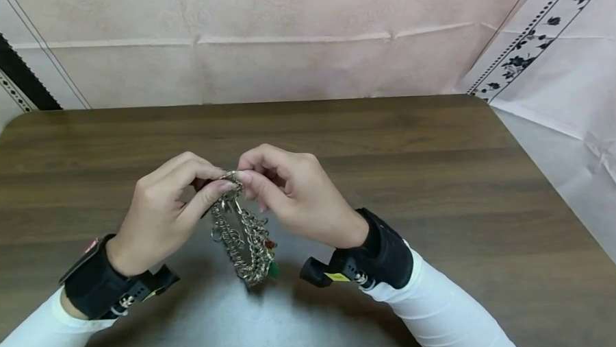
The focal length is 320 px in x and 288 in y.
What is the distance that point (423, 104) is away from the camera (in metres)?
0.735

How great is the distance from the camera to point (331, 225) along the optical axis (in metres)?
0.294

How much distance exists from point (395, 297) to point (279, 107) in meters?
0.480

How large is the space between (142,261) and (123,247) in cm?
2.3

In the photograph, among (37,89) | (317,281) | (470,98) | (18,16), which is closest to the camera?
(317,281)

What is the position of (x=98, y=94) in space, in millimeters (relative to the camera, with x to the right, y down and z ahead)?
(-416, -172, 586)

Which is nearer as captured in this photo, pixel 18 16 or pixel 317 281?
pixel 317 281

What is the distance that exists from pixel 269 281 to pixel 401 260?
22.3 cm

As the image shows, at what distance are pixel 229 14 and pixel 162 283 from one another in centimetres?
42.8

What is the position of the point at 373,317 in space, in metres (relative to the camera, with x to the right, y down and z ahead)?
(0.084, 0.209, 0.465)

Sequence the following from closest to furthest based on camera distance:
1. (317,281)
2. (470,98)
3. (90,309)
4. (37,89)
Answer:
1. (90,309)
2. (317,281)
3. (37,89)
4. (470,98)

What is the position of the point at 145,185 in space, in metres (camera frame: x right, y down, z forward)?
(-0.143, 0.012, 0.271)

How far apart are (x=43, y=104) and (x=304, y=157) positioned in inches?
24.36

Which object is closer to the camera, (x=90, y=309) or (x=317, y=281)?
(x=90, y=309)

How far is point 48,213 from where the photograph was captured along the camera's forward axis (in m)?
0.474

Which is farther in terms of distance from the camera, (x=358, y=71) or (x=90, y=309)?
(x=358, y=71)

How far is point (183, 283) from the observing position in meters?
0.444

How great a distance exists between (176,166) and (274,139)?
36.1 cm

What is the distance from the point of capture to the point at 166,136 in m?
0.607

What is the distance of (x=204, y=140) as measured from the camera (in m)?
0.609

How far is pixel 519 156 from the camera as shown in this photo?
66.6 cm

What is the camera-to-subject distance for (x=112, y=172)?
0.535 metres

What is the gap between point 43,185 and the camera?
19.78 inches
